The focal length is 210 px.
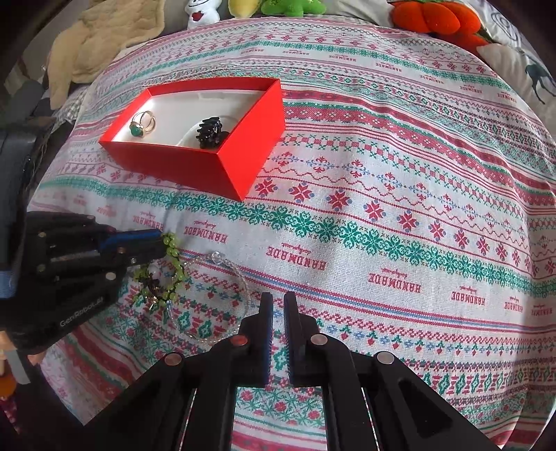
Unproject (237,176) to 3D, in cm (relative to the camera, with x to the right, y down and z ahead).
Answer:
(-2.9, -4.7, 14.0)

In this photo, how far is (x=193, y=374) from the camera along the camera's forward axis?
0.200ft

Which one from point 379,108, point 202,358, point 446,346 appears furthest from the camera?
point 379,108

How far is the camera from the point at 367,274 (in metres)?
0.132

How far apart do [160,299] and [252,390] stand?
9.3 cm

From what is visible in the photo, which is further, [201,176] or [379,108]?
[379,108]

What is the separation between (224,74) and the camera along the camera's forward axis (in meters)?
0.208

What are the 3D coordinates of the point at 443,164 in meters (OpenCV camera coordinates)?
(0.158, -0.076, 0.150)

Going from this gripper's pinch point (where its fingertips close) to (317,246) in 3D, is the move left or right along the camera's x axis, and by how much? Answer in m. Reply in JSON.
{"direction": "right", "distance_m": 0.025}

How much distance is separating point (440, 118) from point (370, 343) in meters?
0.266

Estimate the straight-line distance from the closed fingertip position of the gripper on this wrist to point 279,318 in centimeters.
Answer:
1.2

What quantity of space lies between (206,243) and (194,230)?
1.7cm

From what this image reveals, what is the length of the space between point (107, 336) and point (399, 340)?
0.743 ft

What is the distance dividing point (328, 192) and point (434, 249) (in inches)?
3.67

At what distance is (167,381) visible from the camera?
2.01 inches

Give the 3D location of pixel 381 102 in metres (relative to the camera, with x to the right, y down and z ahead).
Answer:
(0.113, -0.157, 0.178)

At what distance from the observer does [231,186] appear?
0.141 m

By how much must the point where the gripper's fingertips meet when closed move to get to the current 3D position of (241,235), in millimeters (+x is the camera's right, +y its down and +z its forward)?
(-27, -42, 20)

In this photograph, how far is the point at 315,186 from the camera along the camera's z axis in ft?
0.513

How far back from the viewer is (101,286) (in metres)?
0.085

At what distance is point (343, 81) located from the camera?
20.3cm

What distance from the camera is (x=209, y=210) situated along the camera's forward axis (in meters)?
0.160

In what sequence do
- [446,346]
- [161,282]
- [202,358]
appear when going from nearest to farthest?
[202,358] < [446,346] < [161,282]

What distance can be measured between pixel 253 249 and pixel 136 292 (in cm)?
10.9

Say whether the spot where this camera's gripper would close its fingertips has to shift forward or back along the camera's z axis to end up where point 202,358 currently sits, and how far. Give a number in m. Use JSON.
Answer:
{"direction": "back", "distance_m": 0.060}

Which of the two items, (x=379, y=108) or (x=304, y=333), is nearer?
(x=304, y=333)

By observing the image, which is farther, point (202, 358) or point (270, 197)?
point (270, 197)
